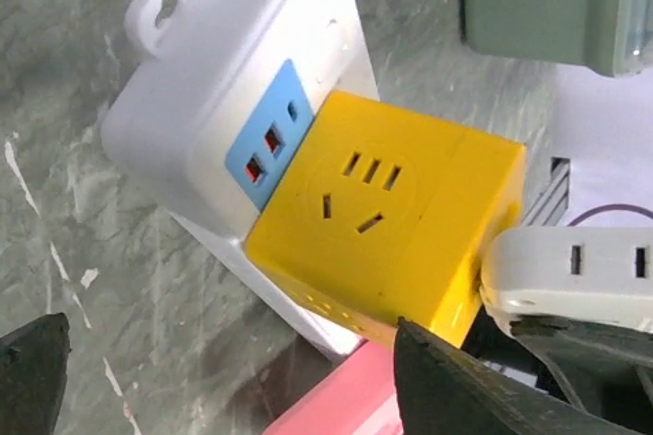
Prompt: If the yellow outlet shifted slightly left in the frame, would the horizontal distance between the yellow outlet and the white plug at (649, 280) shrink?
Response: no

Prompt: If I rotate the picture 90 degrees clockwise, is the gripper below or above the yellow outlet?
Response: above

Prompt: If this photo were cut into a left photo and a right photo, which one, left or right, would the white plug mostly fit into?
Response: right

